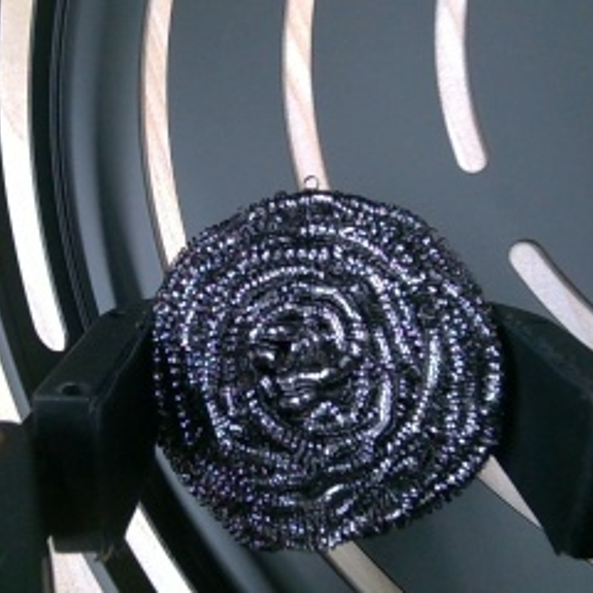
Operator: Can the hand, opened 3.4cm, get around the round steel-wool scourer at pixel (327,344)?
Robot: No.
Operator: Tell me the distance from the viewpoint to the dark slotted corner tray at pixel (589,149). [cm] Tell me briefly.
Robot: Approximately 12.9cm.
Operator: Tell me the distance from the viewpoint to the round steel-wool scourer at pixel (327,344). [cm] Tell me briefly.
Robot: Close to 7.0cm.
